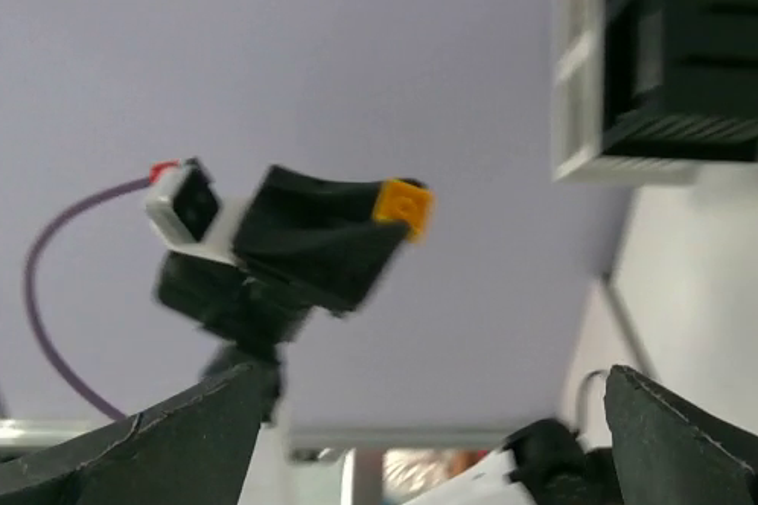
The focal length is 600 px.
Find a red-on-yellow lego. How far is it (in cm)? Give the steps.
Position in the image: (402, 201)
Endpoints: (377, 198), (428, 218)
Apparent size = sqrt((428 - 377)^2 + (218 - 198)^2) = 55 px
True size: about 3.6 cm
Depth = focal length * true size / apparent size = 600 * 3.6 / 55 = 39.3 cm
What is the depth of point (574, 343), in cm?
89.7
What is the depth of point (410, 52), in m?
0.633
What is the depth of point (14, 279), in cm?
75.1
